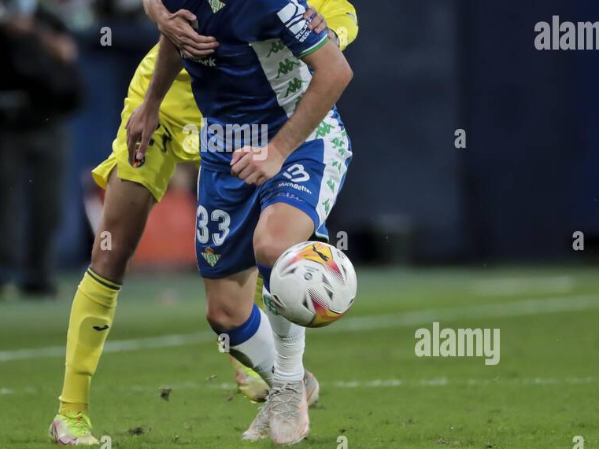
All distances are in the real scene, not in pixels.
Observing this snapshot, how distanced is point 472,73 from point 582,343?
11136mm

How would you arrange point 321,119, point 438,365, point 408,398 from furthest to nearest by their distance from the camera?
point 438,365, point 408,398, point 321,119

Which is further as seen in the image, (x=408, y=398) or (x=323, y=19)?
(x=408, y=398)

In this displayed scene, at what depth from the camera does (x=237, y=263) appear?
798 cm

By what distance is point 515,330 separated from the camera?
526 inches

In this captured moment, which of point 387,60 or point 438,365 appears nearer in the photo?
point 438,365

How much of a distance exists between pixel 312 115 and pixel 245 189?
23.2 inches

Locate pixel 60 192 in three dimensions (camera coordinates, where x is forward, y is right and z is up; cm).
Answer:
(1670, -201, 27)

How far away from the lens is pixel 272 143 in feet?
24.4

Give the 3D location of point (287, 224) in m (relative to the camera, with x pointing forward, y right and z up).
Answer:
(7.50, -0.04, 0.00)

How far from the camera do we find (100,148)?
797 inches

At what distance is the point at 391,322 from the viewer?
14.2m

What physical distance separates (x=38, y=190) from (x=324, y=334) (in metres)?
4.13

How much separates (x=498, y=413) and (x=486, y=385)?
1.24 m

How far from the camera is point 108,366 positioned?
1113cm

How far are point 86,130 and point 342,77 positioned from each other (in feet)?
42.5

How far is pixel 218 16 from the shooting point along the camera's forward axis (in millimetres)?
7481

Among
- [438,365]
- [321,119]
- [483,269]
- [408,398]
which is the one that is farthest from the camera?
[483,269]

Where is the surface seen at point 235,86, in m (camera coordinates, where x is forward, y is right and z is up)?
(7.75, -0.25, 0.54)

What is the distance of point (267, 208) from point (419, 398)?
85.8 inches

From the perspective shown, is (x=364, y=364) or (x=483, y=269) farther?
(x=483, y=269)

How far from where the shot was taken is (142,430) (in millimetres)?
8184

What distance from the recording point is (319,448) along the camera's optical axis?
7590mm
